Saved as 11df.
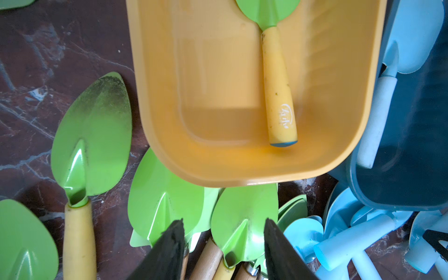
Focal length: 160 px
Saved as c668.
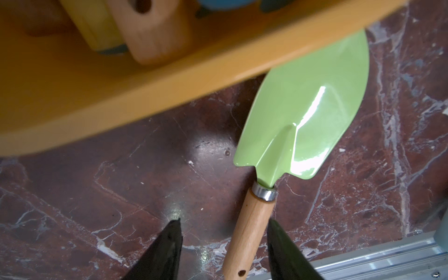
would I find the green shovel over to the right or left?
Right

